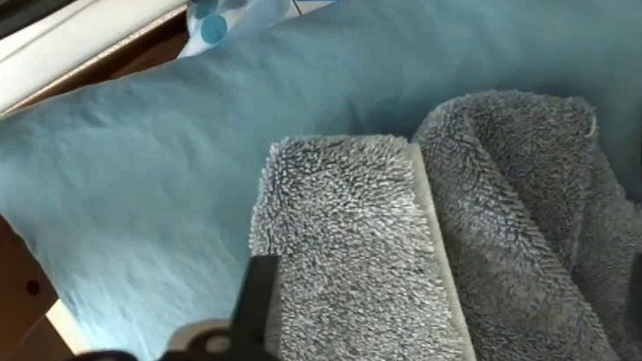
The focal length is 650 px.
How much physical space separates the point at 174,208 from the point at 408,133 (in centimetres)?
12.2

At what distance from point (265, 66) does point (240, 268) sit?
10.4 centimetres

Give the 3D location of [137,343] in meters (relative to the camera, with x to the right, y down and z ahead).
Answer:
(-0.105, 0.094, 0.373)

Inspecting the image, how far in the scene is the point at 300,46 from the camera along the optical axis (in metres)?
0.316

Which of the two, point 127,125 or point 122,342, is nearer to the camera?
point 127,125

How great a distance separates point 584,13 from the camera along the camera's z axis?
0.301m

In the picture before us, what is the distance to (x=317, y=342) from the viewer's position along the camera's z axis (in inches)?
9.98

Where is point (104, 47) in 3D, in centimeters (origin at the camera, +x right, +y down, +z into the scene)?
(-12.4, -7.6, 37.6)

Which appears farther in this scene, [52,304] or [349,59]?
[52,304]

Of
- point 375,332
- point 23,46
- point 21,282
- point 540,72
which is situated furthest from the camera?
point 21,282

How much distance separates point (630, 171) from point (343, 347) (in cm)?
18.0

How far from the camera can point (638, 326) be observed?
0.500ft

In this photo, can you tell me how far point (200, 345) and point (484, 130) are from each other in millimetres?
190

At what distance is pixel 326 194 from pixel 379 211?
0.85 inches

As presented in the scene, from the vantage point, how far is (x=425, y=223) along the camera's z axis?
0.815 ft

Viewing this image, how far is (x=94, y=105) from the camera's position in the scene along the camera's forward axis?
0.324m

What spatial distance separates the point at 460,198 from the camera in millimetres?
255

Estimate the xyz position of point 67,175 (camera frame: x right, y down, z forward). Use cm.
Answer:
(-12.4, -0.2, 32.2)

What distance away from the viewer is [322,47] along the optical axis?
0.313 metres

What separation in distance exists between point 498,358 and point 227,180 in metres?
0.149

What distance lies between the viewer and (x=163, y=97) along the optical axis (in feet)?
1.045

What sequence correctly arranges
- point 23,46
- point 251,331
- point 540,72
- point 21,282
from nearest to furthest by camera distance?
1. point 251,331
2. point 540,72
3. point 23,46
4. point 21,282

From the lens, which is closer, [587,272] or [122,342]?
[587,272]
